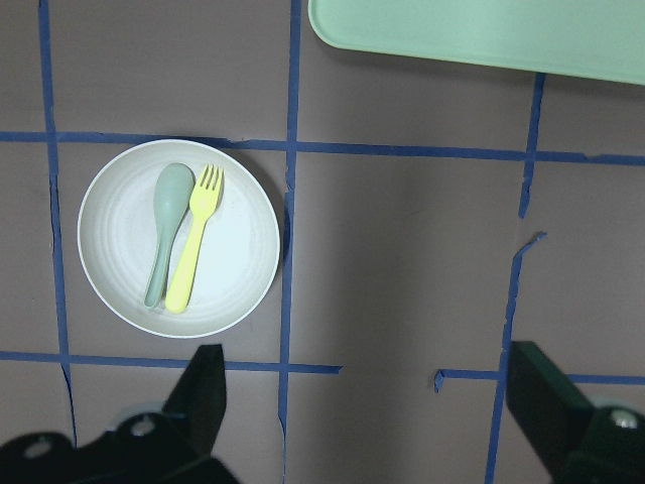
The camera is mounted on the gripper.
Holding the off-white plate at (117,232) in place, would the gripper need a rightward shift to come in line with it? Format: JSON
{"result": false}
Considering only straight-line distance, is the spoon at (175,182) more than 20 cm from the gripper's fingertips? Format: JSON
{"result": true}
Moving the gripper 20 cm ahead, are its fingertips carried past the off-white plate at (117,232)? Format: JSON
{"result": false}
